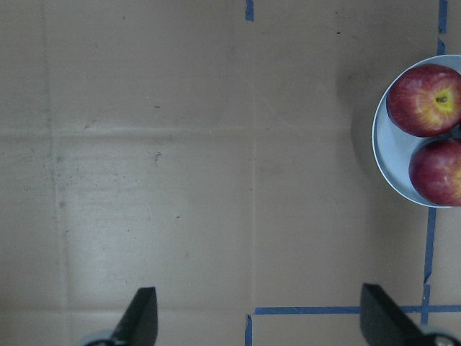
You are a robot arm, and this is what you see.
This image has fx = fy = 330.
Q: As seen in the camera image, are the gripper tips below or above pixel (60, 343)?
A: Above.
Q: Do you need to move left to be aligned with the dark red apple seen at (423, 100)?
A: No.
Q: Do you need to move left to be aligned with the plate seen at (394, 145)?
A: No.
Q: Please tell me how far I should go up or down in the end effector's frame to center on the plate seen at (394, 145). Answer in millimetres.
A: Up by 66 millimetres.
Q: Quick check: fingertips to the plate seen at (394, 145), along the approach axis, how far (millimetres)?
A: 263 millimetres.
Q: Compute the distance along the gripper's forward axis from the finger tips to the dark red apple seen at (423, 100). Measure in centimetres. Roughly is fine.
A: 20 centimetres.
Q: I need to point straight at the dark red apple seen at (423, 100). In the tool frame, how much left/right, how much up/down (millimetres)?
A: Right by 186 millimetres, up by 114 millimetres.
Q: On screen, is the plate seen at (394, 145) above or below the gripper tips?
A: Above.
